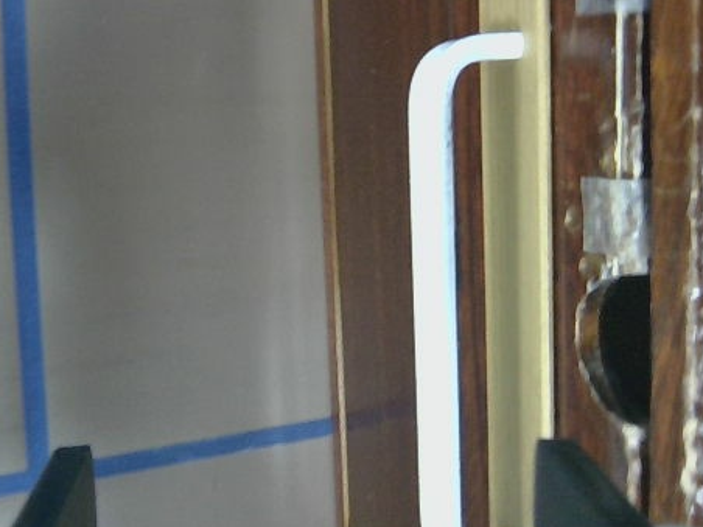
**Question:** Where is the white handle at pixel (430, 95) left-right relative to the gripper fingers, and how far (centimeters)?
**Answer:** 3.8 centimetres to the right.

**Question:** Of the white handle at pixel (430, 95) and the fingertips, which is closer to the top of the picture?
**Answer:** The white handle at pixel (430, 95).

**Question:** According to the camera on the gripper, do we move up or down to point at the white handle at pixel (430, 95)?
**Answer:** Up.

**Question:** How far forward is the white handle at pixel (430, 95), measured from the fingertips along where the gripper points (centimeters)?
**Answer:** 5.7 centimetres.

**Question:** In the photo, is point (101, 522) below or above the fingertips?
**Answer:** Below.

